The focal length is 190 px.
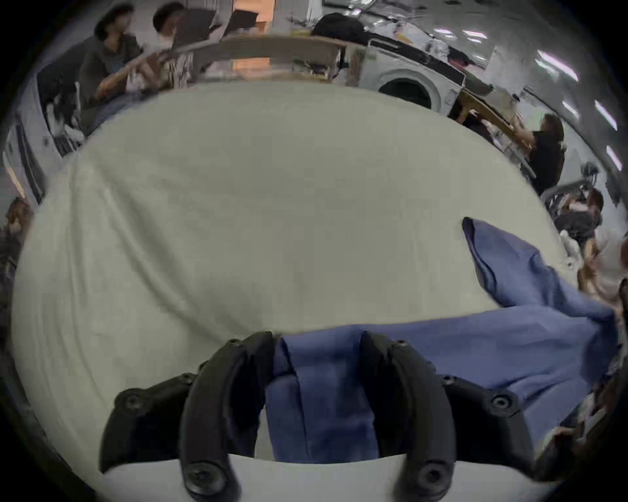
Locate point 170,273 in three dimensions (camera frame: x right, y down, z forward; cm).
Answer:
(-11.8, 1.8, 12.3)

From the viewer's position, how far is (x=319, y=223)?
0.155 metres

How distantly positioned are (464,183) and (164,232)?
0.394m

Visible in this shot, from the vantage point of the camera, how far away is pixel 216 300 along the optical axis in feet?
0.385

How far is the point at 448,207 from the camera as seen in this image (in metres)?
0.178

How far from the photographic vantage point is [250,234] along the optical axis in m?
0.146

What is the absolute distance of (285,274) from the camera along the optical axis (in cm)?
13.2

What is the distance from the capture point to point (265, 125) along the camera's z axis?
0.901ft

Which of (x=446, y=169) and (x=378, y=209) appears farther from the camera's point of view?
(x=446, y=169)

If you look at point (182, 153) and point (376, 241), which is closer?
point (376, 241)

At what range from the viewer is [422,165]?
0.726ft

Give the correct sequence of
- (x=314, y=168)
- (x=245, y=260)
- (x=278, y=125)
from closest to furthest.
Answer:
(x=245, y=260)
(x=314, y=168)
(x=278, y=125)

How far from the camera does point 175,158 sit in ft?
0.725

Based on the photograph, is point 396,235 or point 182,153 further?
point 182,153

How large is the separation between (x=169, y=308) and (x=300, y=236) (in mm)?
121

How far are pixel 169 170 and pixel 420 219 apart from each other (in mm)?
331

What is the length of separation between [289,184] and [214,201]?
0.259 feet

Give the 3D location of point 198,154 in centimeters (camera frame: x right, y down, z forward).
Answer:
(-17.6, -14.8, 22.2)

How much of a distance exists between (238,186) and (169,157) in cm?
19.8

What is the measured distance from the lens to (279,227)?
0.150m

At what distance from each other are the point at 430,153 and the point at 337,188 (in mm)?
218

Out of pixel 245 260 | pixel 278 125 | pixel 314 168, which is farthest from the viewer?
pixel 278 125

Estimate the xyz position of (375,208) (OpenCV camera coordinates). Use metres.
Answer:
(0.057, -0.041, 0.167)
